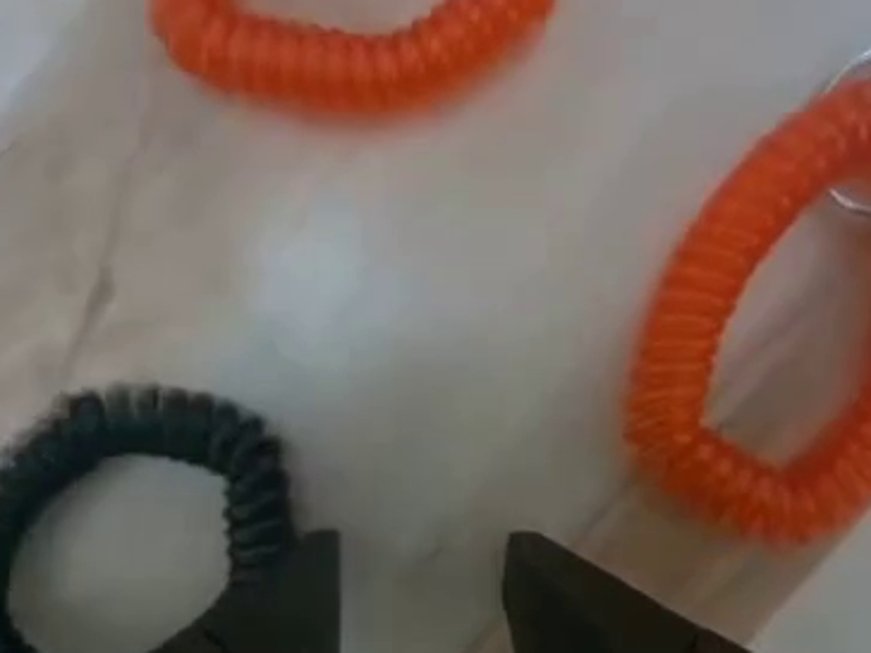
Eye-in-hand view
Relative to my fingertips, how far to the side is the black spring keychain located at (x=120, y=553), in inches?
left by 1.8 inches
